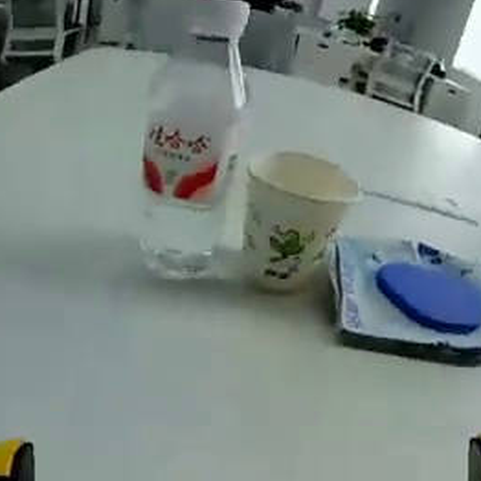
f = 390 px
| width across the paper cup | 57 mm |
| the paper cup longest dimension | 92 mm |
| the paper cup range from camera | 214 mm |
